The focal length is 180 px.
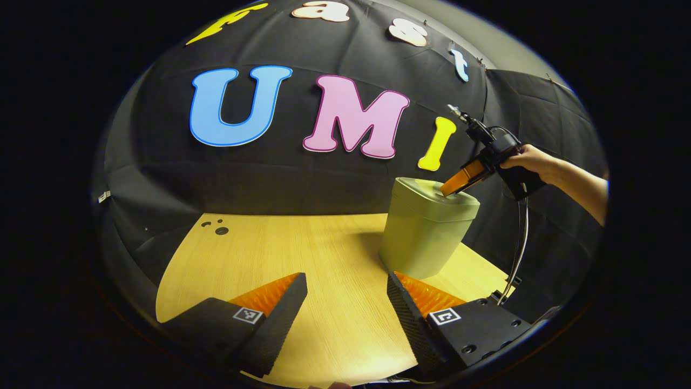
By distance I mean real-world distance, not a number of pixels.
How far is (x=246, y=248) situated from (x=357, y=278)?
1.146 ft

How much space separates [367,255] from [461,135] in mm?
824

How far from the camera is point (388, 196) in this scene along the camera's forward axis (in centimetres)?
75.1

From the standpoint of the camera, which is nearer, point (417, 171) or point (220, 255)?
point (220, 255)

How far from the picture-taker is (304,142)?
51.8cm

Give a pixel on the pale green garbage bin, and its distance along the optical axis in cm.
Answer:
(424, 232), 35.8 cm

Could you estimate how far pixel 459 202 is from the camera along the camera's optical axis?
1.098 feet

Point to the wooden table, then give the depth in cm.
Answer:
[302,254], 49.2 cm

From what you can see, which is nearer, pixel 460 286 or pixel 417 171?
pixel 460 286

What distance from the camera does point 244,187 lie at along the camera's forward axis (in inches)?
21.29

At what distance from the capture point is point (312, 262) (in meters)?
0.47

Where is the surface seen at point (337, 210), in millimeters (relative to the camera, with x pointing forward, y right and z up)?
(714, -36, -53)

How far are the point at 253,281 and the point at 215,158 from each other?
17.63 inches

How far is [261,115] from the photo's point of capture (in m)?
0.41

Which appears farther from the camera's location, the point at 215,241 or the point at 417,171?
the point at 417,171

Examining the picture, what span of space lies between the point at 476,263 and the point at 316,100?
0.89m

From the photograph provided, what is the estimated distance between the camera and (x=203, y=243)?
1.346ft

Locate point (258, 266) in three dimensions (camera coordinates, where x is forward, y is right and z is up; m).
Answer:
(0.401, -0.242, -0.211)

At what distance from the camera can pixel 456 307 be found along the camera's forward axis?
0.07 m

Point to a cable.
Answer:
(525, 236)
